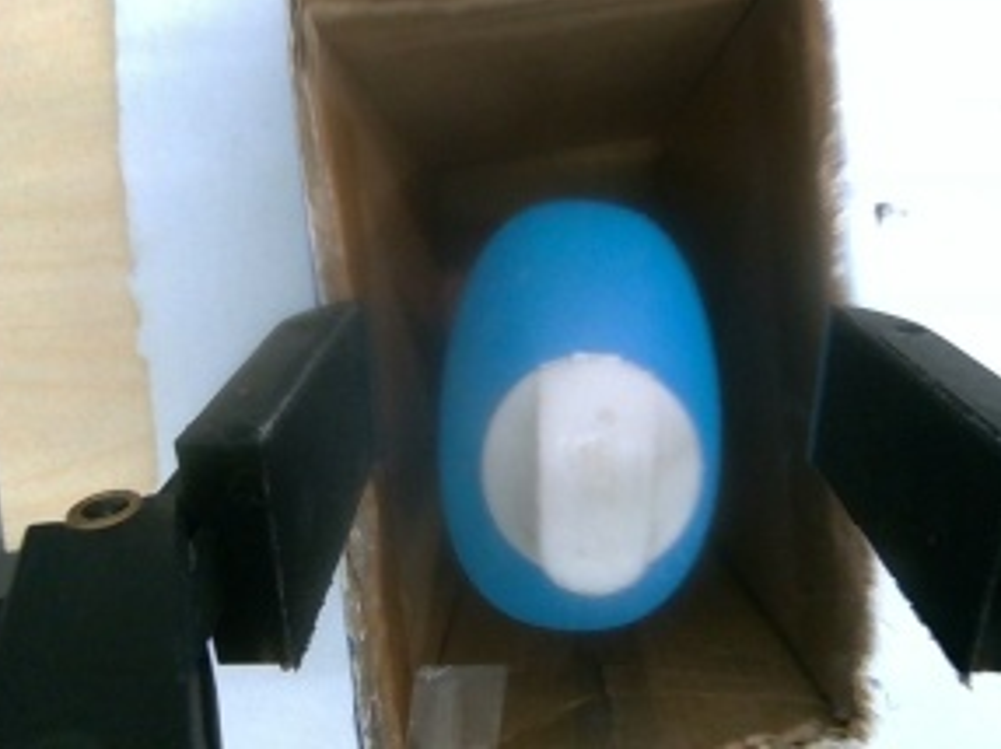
[request] Down or up: in the picture, where is the blue bottle at column 579, row 414 compared with the raw corrugated cardboard box at column 551, row 54?
[A] down
[B] up
[reply] A
[request] Camera-relative depth: does the raw corrugated cardboard box at column 551, row 54 move closer or farther to get to the blue bottle at column 579, row 414?
[A] closer
[B] farther
[reply] A
[request] To place the raw corrugated cardboard box at column 551, row 54 at the white cap at column 589, row 460, would a person move it down or up in the picture?
[A] down
[B] up
[reply] A
[request] Is the white cap at column 589, row 460 farther from or closer to the camera than the raw corrugated cardboard box at column 551, row 54? State which.
[A] farther
[B] closer
[reply] B
